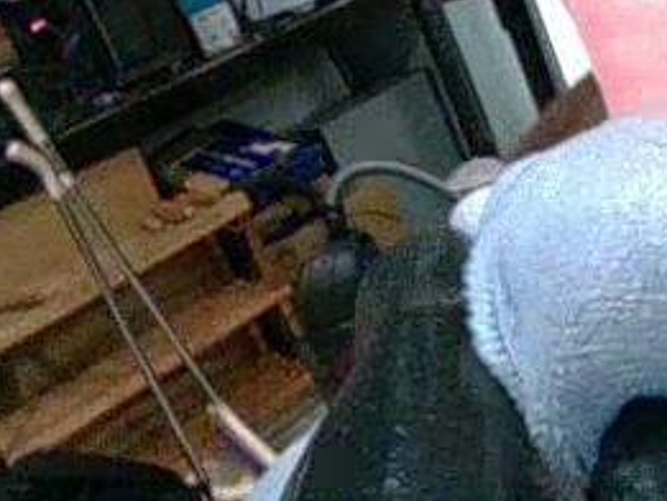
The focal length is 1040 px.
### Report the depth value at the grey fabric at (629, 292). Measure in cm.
6.4 cm.

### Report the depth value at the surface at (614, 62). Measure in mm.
About 613 mm.

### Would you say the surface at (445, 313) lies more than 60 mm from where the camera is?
yes

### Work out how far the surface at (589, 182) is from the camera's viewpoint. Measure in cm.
7.1 cm or so.

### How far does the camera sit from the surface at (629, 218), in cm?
I'd say 6.7 cm.

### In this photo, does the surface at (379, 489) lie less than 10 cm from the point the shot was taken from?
yes

